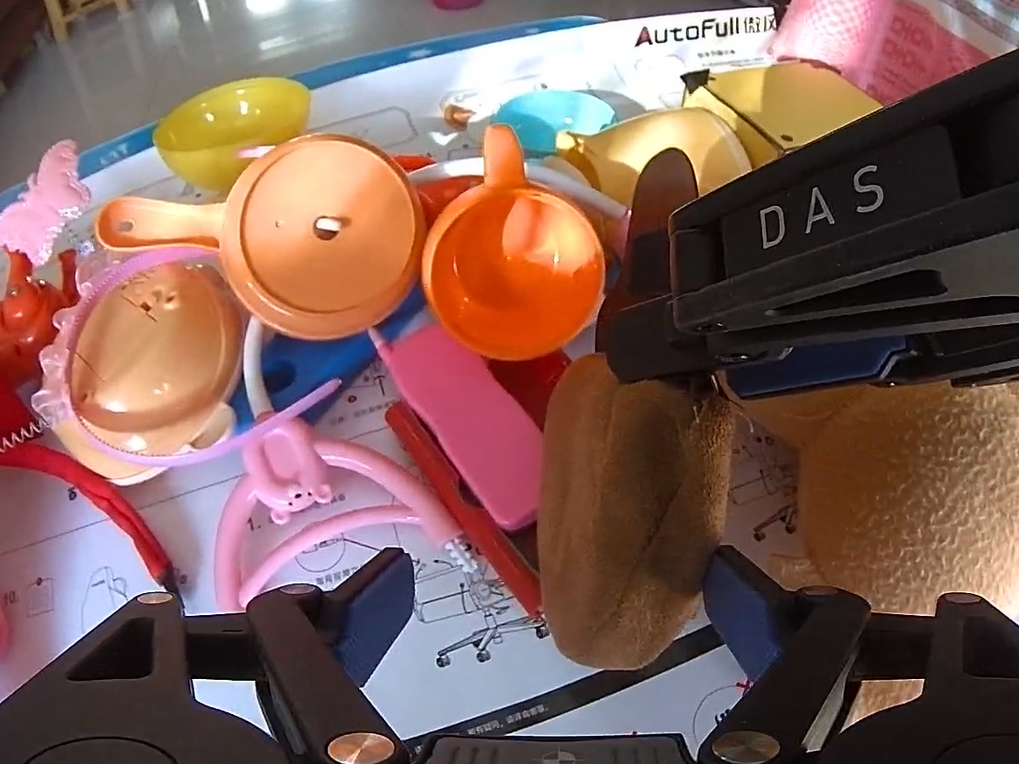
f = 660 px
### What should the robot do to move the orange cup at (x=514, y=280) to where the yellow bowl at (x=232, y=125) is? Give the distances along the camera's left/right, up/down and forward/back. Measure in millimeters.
186 left / 126 up / 102 forward

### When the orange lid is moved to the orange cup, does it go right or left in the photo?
right

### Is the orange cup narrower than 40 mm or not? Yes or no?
no

